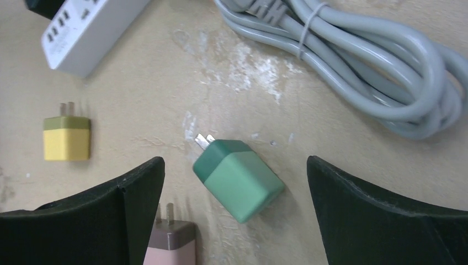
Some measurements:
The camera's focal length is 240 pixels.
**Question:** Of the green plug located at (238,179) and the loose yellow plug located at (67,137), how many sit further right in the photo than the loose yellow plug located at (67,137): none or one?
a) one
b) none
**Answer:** a) one

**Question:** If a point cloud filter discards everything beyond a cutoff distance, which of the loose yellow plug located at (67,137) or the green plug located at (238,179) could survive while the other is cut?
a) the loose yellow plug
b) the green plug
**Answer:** b) the green plug

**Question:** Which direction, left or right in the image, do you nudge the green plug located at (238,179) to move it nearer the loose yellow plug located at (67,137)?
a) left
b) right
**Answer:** a) left

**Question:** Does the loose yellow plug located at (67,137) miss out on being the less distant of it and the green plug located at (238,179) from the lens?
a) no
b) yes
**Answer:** b) yes

